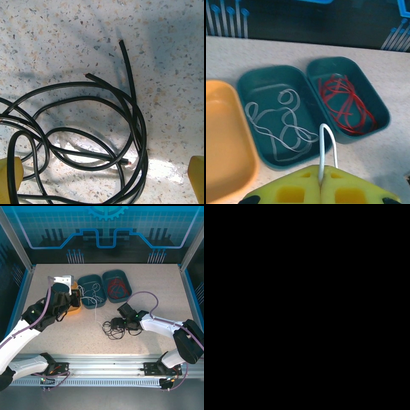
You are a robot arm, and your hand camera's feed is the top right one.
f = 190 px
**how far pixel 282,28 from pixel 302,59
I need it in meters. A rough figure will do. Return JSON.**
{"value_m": 0.12}

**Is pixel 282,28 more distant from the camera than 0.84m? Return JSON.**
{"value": false}

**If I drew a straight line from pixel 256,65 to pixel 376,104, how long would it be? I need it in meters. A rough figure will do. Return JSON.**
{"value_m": 0.35}

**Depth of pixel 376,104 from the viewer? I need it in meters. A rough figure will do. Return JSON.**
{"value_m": 0.51}

